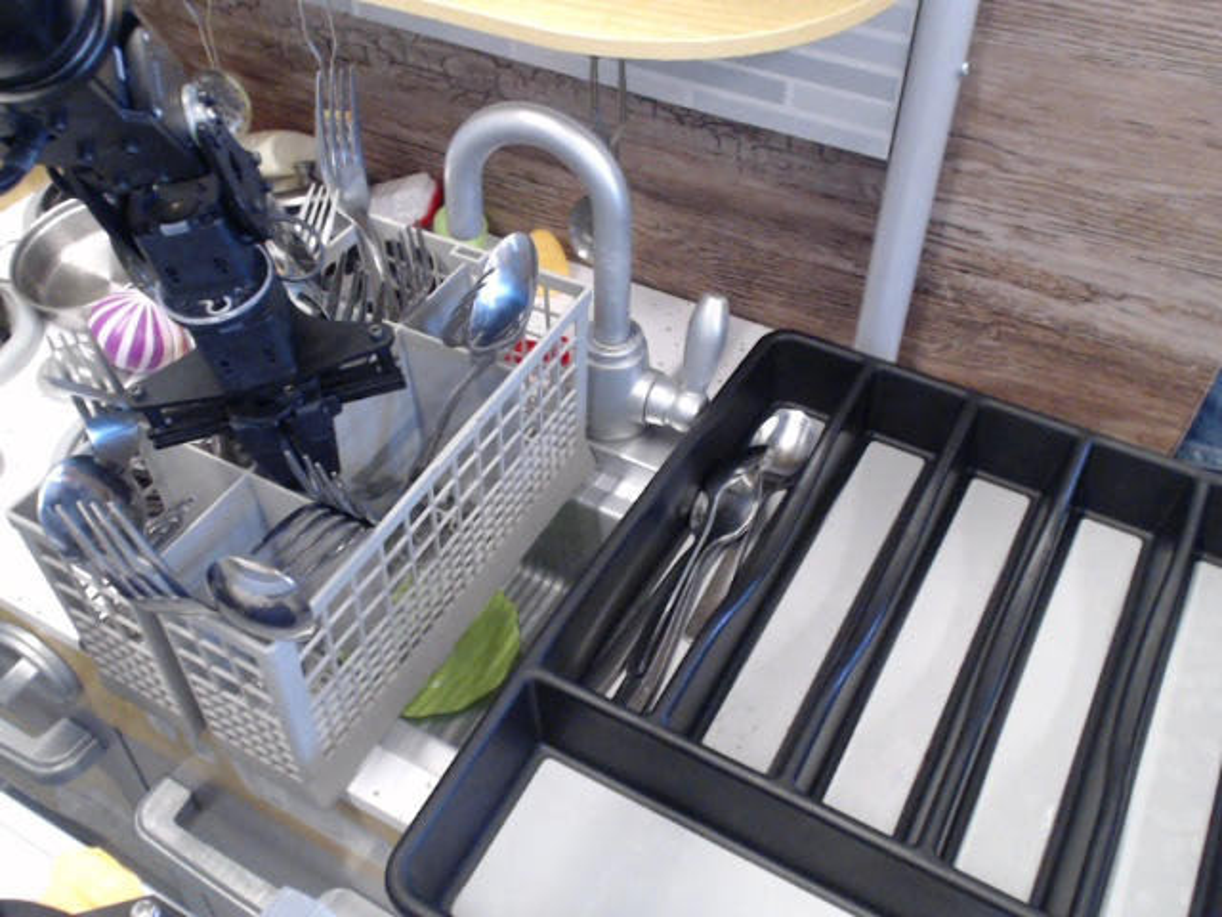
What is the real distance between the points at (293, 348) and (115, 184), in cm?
11.0
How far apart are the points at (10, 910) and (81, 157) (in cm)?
19.4
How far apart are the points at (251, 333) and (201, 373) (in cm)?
4.1
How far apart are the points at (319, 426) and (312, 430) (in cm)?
0.4
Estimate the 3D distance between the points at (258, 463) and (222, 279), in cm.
9.7
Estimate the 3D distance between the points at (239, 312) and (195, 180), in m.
0.06
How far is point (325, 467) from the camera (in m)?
0.48
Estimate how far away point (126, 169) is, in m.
0.33
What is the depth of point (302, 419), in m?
0.45
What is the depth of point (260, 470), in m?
0.47
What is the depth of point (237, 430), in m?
0.45
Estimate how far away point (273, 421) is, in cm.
47.6
